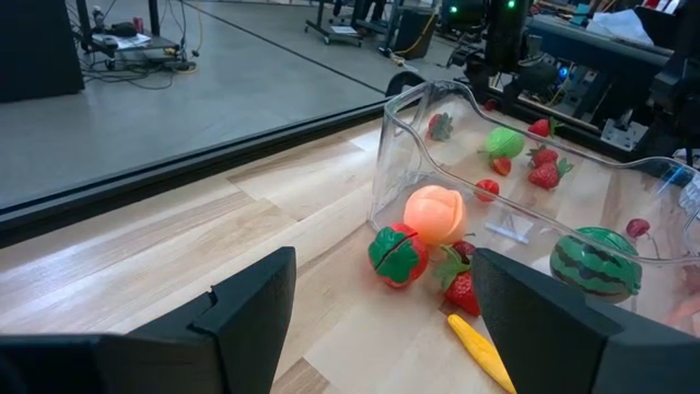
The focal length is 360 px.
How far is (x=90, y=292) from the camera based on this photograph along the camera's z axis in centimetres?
24.3

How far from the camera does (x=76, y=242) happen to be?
27.4 cm

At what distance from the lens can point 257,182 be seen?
38.8 cm

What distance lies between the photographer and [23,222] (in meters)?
0.265

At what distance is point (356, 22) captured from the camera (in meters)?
3.698

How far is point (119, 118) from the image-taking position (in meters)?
1.792

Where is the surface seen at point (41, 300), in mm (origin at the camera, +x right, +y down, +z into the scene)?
(-206, 66, 231)

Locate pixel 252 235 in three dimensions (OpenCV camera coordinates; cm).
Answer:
(-9.0, 3.1, 31.7)

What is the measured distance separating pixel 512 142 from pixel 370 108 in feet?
0.847

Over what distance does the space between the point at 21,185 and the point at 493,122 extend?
1708 mm

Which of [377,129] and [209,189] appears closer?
[209,189]

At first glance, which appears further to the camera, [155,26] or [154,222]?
[155,26]

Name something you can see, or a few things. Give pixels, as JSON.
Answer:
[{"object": "clear tupperware", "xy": [525, 164]}]

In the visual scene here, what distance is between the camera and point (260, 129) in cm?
194.7

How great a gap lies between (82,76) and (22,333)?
2301 millimetres

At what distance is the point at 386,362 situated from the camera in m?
0.240

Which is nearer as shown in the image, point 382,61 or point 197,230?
point 197,230

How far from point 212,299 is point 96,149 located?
6.251 feet
